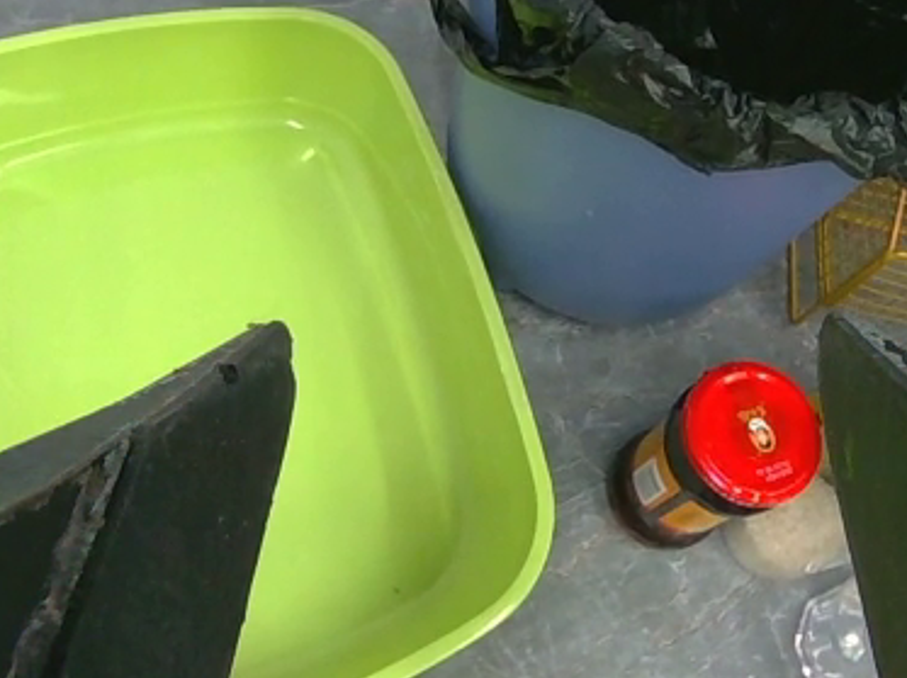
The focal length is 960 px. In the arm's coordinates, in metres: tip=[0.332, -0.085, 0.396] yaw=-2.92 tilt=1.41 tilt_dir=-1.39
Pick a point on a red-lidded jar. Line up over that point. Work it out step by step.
Red-lidded jar: at (738, 445)
Spot straight below the gripper: (390, 637)
Error right in the picture ≈ 0.140 m
Error up in the picture ≈ 0.071 m
Picture right, in the arm's axes = (cos(yaw), sin(yaw)) = (cos(-2.92), sin(-2.92)) = (-0.976, -0.220)
Picture up, in the arm's axes = (-sin(yaw), cos(yaw)) = (0.220, -0.976)
Move = error right × picture right + error up × picture up = 0.140 × (-0.976, -0.220) + 0.071 × (0.220, -0.976) = (-0.121, -0.100) m
New position = tip + move = (0.332, -0.085) + (-0.121, -0.100) = (0.211, -0.185) m
Distance to move = √((-0.121)² + (-0.100)²) = 0.157 m
Lined up before the move (within 0.02 m)? 0.157 ≥ 0.02, so no
